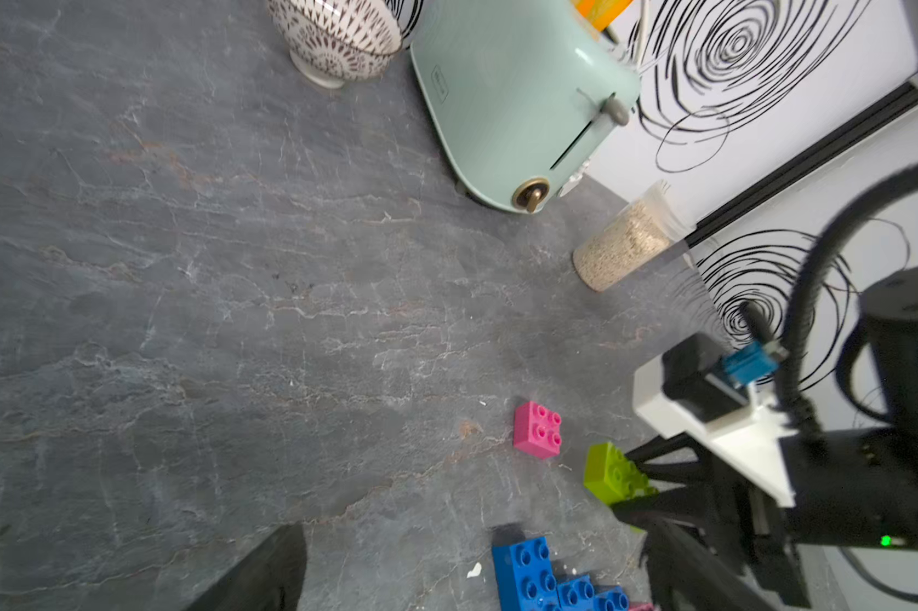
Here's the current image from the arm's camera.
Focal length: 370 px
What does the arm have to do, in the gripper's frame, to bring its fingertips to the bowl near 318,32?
left by 11.5 cm / up by 15.1 cm / forward by 27.5 cm
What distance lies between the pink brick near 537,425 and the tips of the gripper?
approx. 19.3 cm
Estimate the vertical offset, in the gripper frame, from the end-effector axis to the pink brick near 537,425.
down by 9.8 cm
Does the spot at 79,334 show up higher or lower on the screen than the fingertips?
higher
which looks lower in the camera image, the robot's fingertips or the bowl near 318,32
the robot's fingertips
